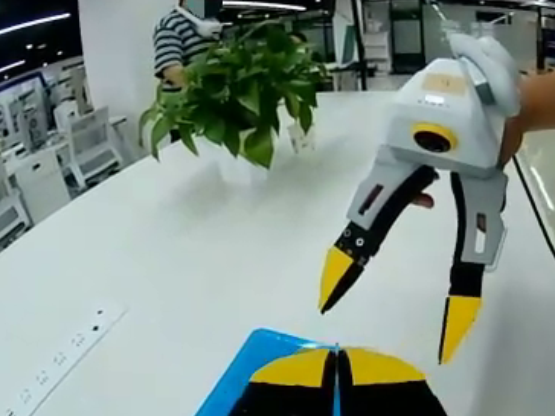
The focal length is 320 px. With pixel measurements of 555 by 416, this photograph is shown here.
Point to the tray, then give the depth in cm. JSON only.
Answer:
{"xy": [238, 363], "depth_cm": 25.6}

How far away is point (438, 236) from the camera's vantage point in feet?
1.42

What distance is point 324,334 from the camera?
0.33 m

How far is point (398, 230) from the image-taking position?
46.7 centimetres

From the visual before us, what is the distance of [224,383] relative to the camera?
0.24 metres

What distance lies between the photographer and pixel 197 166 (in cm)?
90.4

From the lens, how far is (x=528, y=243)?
1.198 ft

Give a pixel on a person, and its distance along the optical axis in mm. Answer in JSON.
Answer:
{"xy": [186, 29], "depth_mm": 1311}

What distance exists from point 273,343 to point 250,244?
24.1 cm

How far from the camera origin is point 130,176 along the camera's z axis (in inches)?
37.64

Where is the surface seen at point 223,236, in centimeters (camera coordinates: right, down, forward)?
(-9.2, 4.9, 54.0)

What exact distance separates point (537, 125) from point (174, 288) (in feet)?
1.56

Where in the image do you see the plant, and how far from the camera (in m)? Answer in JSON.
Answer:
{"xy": [237, 96], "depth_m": 0.535}

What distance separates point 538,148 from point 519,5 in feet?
11.55

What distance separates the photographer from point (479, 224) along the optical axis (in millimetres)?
178

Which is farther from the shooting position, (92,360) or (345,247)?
(92,360)

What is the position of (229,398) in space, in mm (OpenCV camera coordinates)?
(-47, 162, 240)

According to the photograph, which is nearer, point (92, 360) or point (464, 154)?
point (464, 154)

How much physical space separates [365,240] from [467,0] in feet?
20.75

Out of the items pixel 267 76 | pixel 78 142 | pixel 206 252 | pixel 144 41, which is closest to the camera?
pixel 206 252
